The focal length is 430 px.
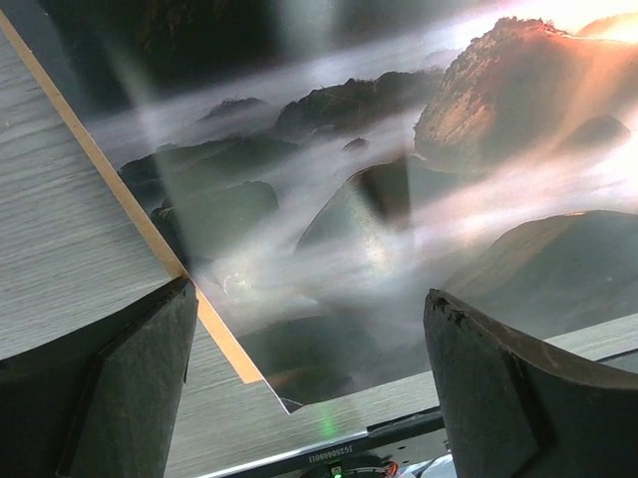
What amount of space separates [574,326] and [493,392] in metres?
0.191

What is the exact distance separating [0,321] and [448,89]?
0.561ft

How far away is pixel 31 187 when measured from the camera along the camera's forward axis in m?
0.119

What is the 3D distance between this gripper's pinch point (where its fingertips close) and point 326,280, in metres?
0.022

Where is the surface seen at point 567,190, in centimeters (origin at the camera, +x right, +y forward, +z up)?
(9.2, 15.9, 1.8)

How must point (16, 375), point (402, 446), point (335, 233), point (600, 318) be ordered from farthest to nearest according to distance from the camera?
1. point (402, 446)
2. point (600, 318)
3. point (335, 233)
4. point (16, 375)

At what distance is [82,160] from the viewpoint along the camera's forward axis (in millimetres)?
115

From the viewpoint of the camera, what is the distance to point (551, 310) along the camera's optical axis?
0.225m

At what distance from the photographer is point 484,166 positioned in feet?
0.467

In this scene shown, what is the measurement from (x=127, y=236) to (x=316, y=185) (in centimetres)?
6.3

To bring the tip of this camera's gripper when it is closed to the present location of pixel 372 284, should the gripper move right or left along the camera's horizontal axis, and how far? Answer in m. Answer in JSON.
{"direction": "right", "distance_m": 0.025}

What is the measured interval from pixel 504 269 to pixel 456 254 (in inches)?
1.21

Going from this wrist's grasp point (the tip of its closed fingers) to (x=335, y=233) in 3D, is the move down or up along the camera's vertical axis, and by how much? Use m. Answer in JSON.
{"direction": "up", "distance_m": 0.021}

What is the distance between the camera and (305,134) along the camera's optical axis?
0.121 metres

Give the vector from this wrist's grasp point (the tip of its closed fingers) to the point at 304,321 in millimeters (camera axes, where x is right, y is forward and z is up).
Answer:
(-3, 39, -17)

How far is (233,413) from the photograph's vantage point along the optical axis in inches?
9.66

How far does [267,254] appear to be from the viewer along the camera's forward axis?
0.153 m

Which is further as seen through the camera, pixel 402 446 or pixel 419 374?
pixel 402 446

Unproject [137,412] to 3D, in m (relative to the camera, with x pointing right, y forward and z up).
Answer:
(-0.042, 0.098, -0.040)

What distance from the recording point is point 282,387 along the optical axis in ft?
0.750

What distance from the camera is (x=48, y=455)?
0.217ft

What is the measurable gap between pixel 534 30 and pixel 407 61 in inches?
1.35

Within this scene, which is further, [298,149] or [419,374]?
[419,374]

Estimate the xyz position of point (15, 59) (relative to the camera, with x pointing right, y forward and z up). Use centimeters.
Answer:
(-6.7, 9.5, 4.0)

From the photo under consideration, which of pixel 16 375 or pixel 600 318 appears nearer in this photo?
pixel 16 375

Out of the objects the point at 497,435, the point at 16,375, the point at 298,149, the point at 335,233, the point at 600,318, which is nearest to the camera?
the point at 16,375

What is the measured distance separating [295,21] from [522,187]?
3.95 inches
